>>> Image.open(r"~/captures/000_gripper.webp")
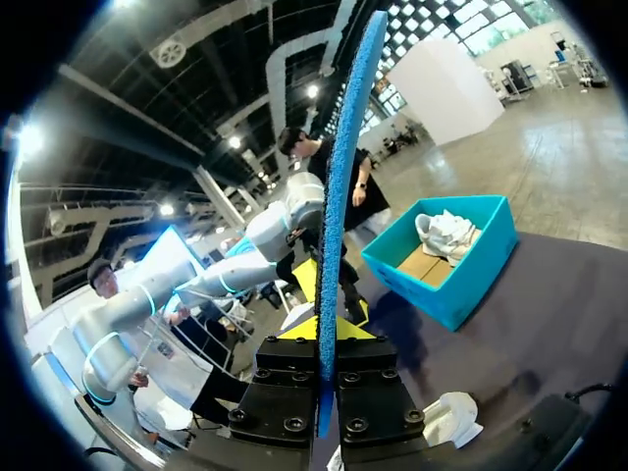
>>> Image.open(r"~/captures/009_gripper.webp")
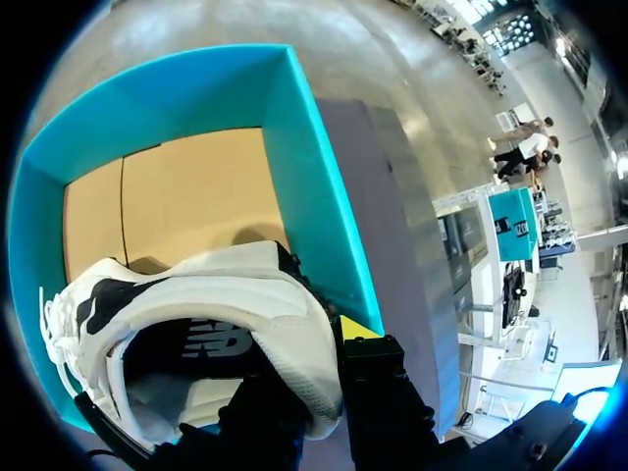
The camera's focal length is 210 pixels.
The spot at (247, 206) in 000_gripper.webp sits 729 cm from the camera.
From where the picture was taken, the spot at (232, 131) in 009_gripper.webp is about 23 cm away.
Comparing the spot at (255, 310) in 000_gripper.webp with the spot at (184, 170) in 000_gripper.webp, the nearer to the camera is the spot at (255, 310) in 000_gripper.webp.
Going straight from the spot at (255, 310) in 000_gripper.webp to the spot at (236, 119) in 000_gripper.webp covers 555 cm.
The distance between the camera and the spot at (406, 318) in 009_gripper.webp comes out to 32 cm.
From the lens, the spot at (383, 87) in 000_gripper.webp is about 541 cm away.
